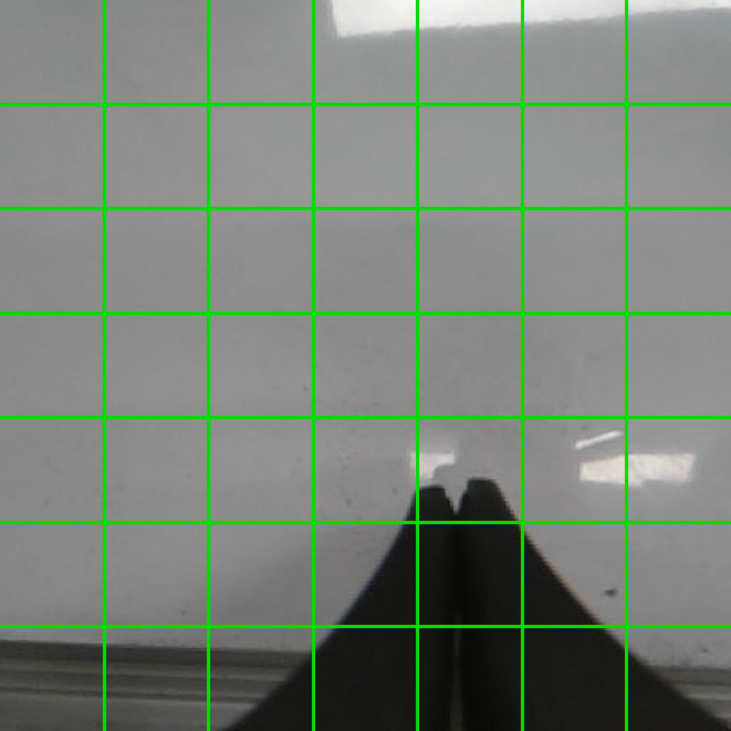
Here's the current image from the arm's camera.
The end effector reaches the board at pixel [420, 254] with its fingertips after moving 0.007 meters to the left, 0.033 meters up and 0.043 meters forward.
